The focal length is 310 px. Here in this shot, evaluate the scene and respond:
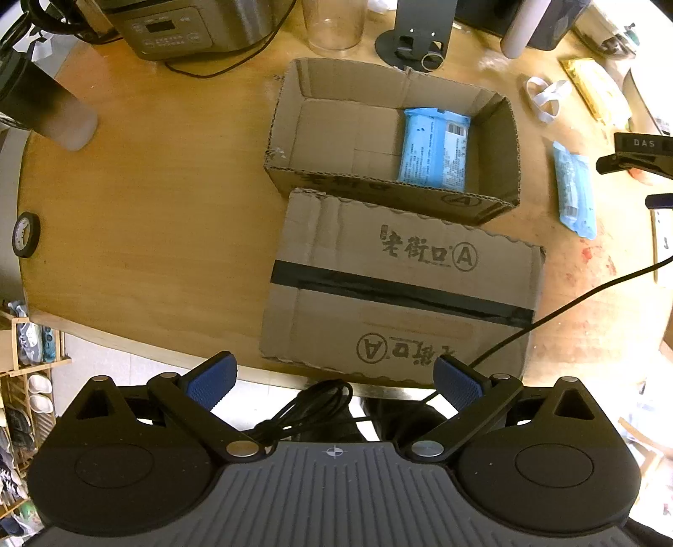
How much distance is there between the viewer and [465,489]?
0.151 feet

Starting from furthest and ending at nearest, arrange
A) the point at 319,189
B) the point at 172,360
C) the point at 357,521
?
the point at 172,360 > the point at 319,189 > the point at 357,521

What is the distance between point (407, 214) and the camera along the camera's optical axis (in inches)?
9.12

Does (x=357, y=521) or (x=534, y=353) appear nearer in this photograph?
(x=357, y=521)

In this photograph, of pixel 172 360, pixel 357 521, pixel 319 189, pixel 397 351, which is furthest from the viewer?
pixel 172 360

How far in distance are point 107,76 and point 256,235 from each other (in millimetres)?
412

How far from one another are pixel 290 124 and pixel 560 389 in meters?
0.31

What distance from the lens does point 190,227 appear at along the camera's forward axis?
1.047ft

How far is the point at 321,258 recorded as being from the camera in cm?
23.0

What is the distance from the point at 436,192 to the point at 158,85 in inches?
15.71

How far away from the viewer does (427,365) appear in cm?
22.9

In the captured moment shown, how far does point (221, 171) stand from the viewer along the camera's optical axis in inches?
12.64

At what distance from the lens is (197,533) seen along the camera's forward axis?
0.114ft

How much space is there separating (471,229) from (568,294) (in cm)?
21.8

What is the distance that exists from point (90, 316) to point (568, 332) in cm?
62.1

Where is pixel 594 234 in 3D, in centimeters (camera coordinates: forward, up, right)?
(30.6, 6.7, 34.8)

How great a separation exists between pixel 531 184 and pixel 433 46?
20.9 cm

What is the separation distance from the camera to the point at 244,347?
12.43 inches

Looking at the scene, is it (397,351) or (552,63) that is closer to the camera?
(397,351)

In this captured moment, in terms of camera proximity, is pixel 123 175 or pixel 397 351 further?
pixel 123 175

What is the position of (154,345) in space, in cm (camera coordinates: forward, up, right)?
(31.5, -7.1, -20.8)

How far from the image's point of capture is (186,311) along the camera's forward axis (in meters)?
0.32

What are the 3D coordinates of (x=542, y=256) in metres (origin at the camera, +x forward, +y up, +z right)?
(0.231, 0.024, 0.185)
